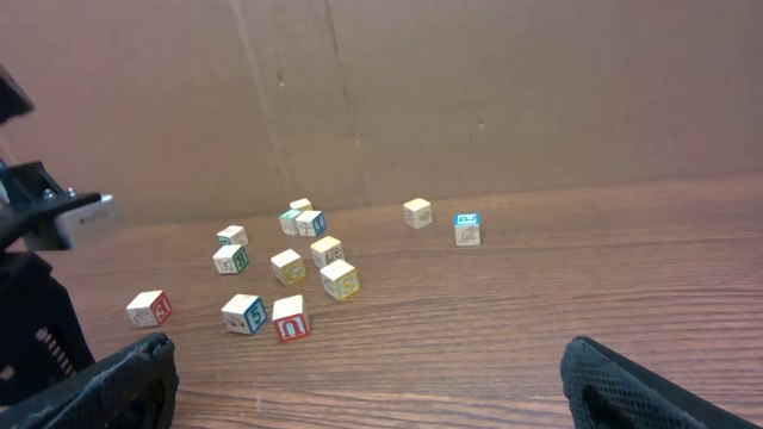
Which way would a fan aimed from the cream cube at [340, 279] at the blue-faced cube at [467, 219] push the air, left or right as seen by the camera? right
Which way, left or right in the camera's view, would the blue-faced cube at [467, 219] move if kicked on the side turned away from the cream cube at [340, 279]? left
